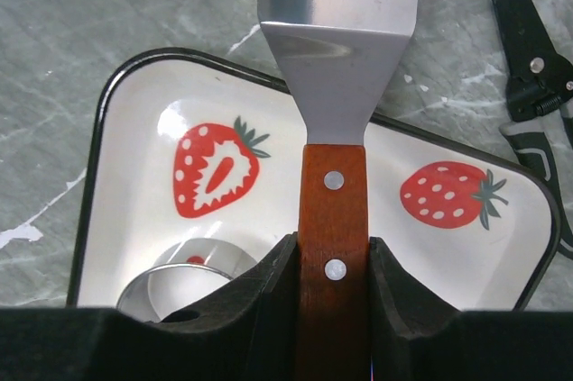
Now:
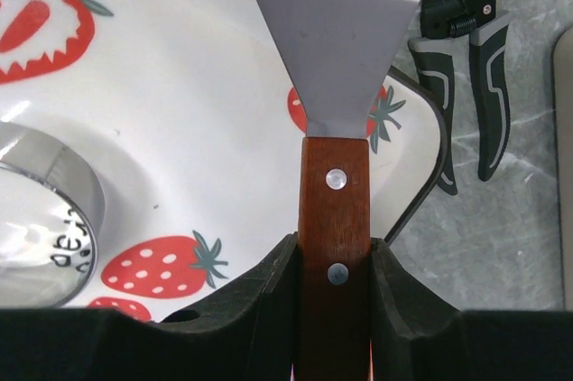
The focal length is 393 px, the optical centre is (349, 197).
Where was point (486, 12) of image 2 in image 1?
[570, 87]
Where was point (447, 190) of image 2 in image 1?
[572, 257]
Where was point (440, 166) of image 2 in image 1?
[557, 234]
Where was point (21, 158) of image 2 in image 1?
[217, 262]
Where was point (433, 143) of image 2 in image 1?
[543, 214]
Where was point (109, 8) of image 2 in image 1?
[268, 152]
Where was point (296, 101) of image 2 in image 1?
[407, 194]
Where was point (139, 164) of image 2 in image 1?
hidden
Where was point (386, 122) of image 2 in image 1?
[492, 200]
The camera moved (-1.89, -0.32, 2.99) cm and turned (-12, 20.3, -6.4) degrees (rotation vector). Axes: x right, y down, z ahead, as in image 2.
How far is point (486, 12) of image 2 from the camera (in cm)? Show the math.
Match in image 1: (570, 87)
Lens distortion: small
With the camera's turn undone = (570, 87) rotated by (12, -20.3, 6.4) degrees = (435, 29)
Shift in x = 435 - 486 = -51 px
Pixels from centre = 435 - 349 = 86 px
Depth = (focal length * move right - pixels from centre * move ahead) / shift = (393 * (-1.89) - 86 * 2.99) / (-51) = (-742.77 - 257.14) / (-51) = -999.91 / (-51) = 19.6 cm
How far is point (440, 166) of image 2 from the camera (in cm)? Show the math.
Match in image 1: (557, 234)
Lens distortion: small
With the camera's turn undone = (557, 234) rotated by (12, -20.3, 6.4) degrees = (401, 164)
Shift in x = 401 - 440 = -39 px
Pixels from centre = 401 - 349 = 52 px
Depth = (focal length * move right - pixels from centre * move ahead) / shift = (393 * (-1.89) - 52 * 2.99) / (-39) = (-742.77 - 155.48) / (-39) = -898.25 / (-39) = 23.0 cm
